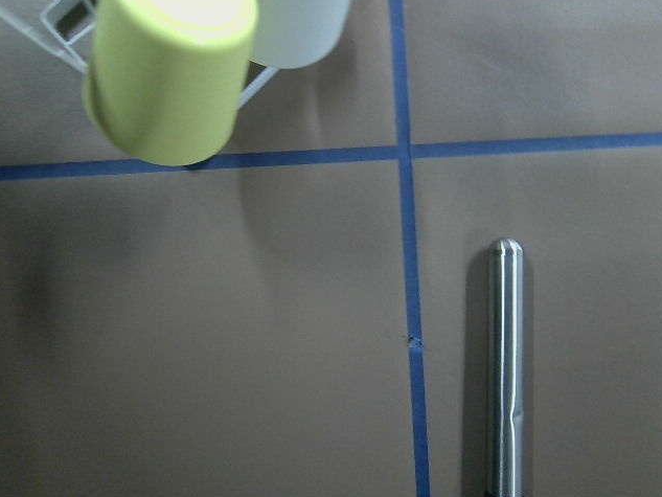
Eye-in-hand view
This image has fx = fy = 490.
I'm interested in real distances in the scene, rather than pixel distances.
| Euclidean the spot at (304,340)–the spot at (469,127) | 19 cm |
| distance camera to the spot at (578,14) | 34 cm |
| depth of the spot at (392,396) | 34 cm |
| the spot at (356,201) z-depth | 34 cm |
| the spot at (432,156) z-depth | 34 cm |
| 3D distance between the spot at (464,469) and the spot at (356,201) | 20 cm |
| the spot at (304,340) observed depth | 34 cm |
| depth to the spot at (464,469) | 34 cm |
